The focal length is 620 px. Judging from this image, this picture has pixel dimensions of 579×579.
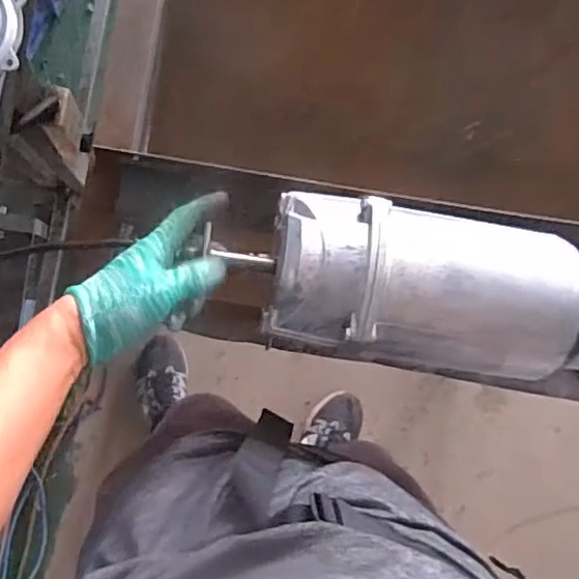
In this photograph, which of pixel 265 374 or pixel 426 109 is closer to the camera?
pixel 426 109

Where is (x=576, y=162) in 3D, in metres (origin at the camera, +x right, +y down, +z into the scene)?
(0.339, -0.160, 0.832)

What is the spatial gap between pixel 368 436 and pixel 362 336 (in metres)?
0.994

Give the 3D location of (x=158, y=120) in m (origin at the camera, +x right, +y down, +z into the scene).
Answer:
(-0.180, -0.232, 0.817)

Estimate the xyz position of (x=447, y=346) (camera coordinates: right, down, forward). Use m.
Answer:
(0.117, 0.042, 0.519)

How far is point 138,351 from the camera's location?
1.323 meters

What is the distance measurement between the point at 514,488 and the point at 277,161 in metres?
0.958

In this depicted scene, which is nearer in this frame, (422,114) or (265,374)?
(422,114)

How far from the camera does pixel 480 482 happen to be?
1.457 metres

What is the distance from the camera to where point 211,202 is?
0.535 metres

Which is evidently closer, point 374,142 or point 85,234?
point 85,234

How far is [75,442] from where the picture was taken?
1.305 m

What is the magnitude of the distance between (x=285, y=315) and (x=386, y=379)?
1013 mm

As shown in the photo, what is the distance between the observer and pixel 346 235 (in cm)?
49.2

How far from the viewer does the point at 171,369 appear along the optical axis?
4.377 feet

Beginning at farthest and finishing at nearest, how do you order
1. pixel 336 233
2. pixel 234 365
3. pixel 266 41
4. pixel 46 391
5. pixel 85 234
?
pixel 234 365
pixel 266 41
pixel 85 234
pixel 336 233
pixel 46 391

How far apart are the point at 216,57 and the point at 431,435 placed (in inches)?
38.64

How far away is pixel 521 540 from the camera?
120.8cm

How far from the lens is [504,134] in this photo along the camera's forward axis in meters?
0.818

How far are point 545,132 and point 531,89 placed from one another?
0.055 m

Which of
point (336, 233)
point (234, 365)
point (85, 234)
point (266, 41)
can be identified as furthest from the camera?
point (234, 365)

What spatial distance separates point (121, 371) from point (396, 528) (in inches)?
39.25

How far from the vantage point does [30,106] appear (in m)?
0.670
